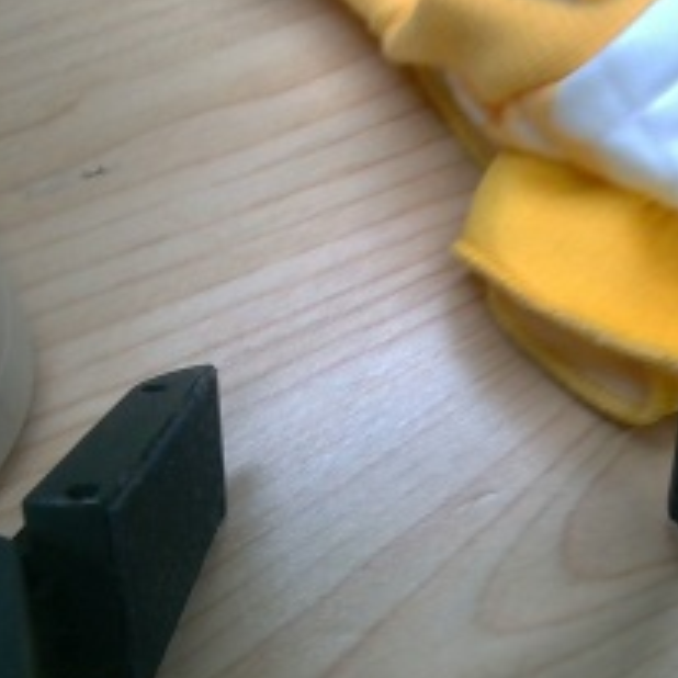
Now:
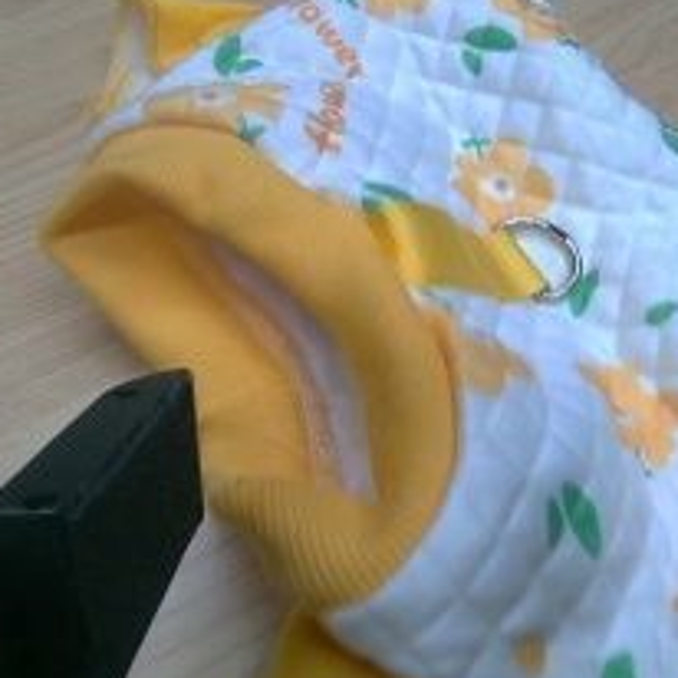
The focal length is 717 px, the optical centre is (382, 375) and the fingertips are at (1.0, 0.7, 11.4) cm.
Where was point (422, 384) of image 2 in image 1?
out of view
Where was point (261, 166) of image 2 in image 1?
out of view
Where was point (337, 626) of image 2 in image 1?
[557, 96]
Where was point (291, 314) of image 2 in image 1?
out of view
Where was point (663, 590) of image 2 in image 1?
out of view
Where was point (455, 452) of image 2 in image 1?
out of view
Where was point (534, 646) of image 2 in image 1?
out of view
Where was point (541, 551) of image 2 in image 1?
out of view
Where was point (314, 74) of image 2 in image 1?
out of view
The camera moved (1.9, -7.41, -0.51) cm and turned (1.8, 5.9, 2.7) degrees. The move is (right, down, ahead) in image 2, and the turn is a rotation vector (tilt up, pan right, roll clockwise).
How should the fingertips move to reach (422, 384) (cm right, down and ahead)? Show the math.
Same point in image 1: out of view, so can't triangulate
Depth by eye ≈ 11.8 cm
Right of the camera = (x - centre x) · depth / focal length = (422 - 382) · 11.8 / 717 = 0.7 cm
Down from the camera = (y - centre y) · depth / focal length = (384 - 375) · 11.8 / 717 = 0.1 cm
Offset = (right, down, depth) - fingertips = (0.7, 0.1, 11.8) - (1.0, 0.7, 11.4) = (-0.3, -0.6, 0.4) cm
Between the fingers? maybe
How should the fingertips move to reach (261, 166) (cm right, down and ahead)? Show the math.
Same point in image 1: out of view, so can't triangulate
Depth by eye ≈ 14.0 cm
Right of the camera = (x - centre x) · depth / focal length = (261 - 382) · 14.0 / 717 = -2.4 cm
Down from the camera = (y - centre y) · depth / focal length = (166 - 375) · 14.0 / 717 = -4.1 cm
Offset = (right, down, depth) - fingertips = (-2.4, -4.1, 14.0) - (1.0, 0.7, 11.4) = (-3.4, -4.8, 2.6) cm
Between the fingers? no
